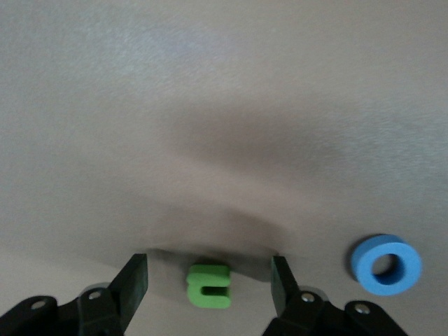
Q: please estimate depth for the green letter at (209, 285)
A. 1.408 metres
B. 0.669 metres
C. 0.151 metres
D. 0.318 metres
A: C.
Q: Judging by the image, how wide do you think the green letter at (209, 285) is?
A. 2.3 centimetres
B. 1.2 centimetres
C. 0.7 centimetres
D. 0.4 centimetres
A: A.
